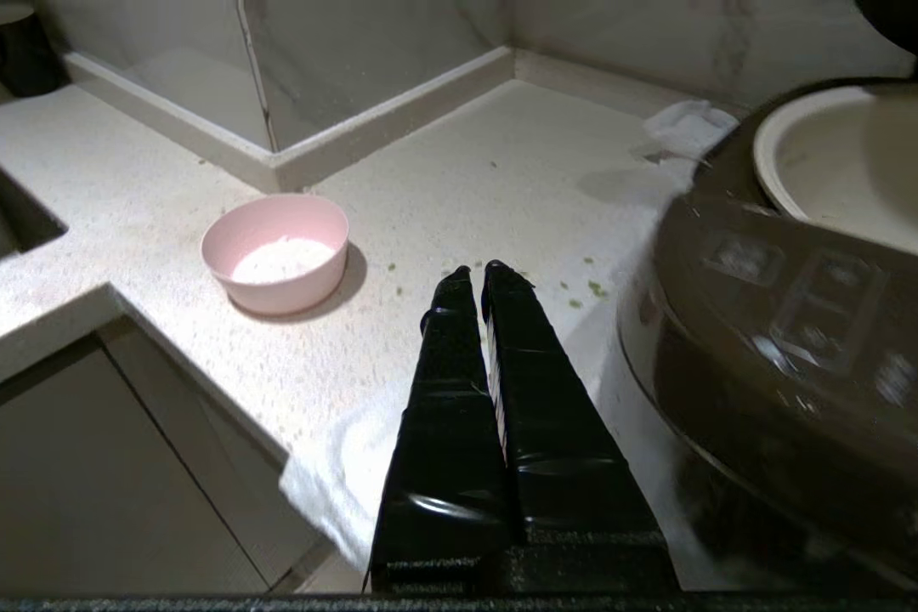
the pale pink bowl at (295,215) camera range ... 50 centimetres.
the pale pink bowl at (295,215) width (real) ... 12 centimetres.
